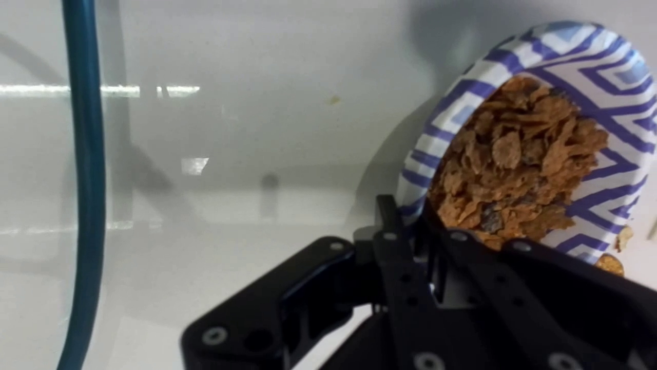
Comparing the cereal flakes @ [513, 164] with the blue-and-white paper bowl @ [449, 123], the object at greater depth is the cereal flakes.
Comparing pixel [390, 78] with pixel [237, 334], the object at greater depth is pixel [390, 78].
Comparing pixel [319, 178] with pixel [510, 314], the object at greater depth is pixel [319, 178].
Along the camera's viewing axis, pixel [314, 226] is 20.1 cm out.
Pixel [336, 168] appears at a camera distance of 19.3 cm.
The distance between the camera and pixel [189, 141] comes out to 17.5 cm.
Measured point to point, pixel [314, 226] and the blue-and-white paper bowl @ [449, 123] are 9.3 cm apart.
